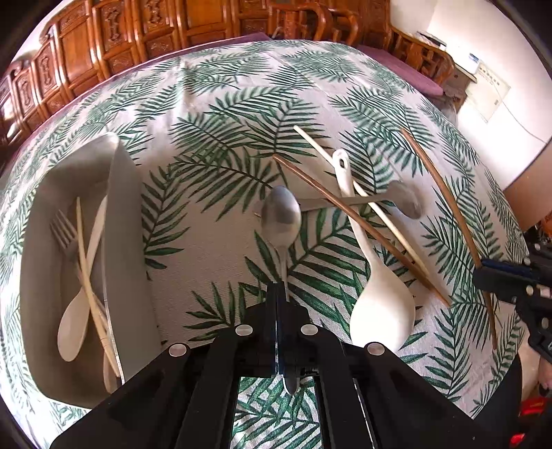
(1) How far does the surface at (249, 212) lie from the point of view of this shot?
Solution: About 16.5 cm.
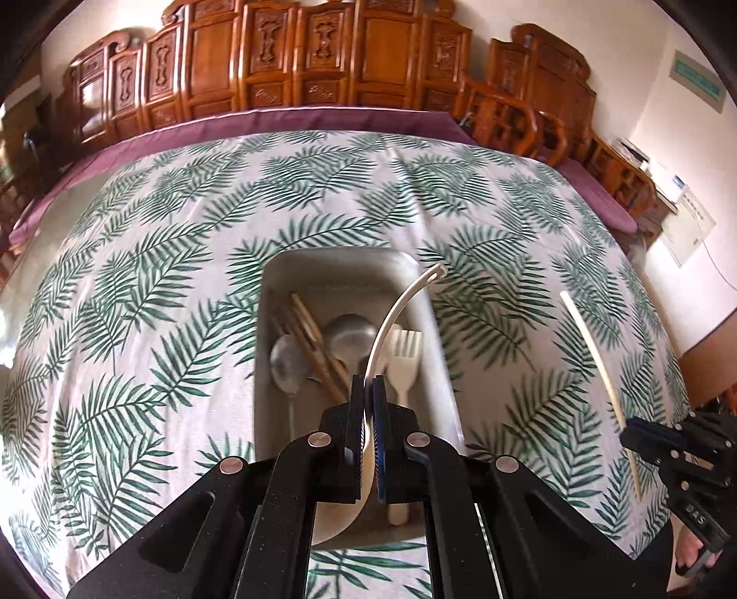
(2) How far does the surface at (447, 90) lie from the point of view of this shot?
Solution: About 88.6 cm.
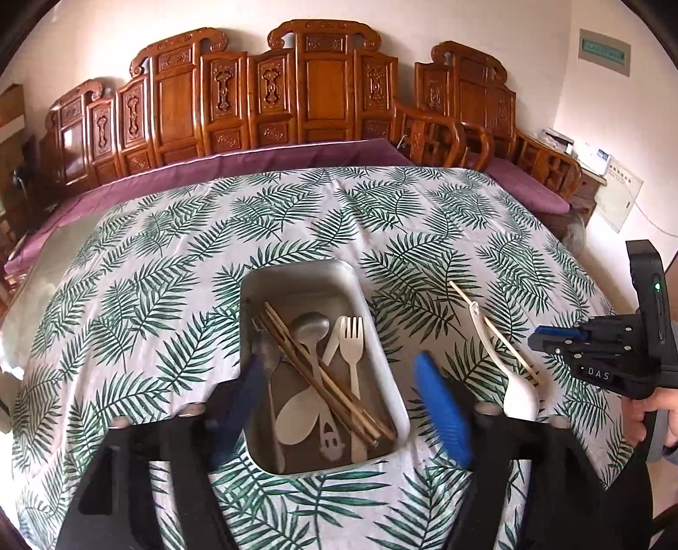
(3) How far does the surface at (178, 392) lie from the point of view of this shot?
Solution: About 22.8 cm.
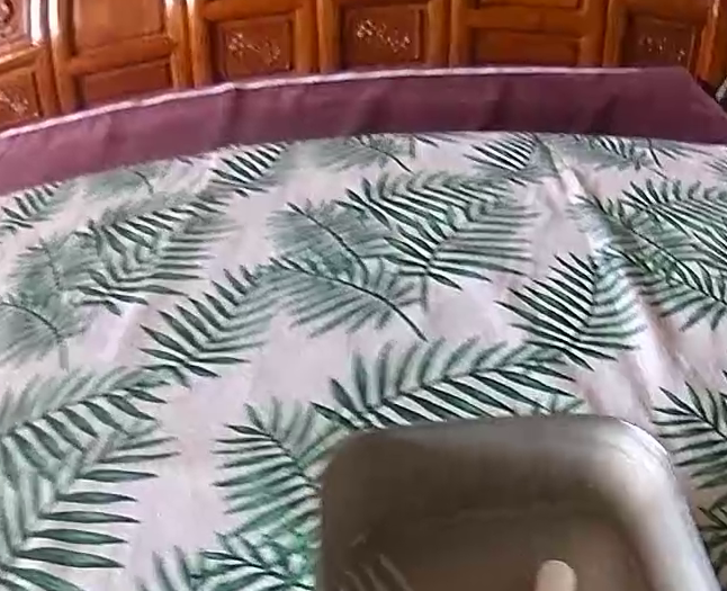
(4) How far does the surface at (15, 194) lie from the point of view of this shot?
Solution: About 61.2 cm.
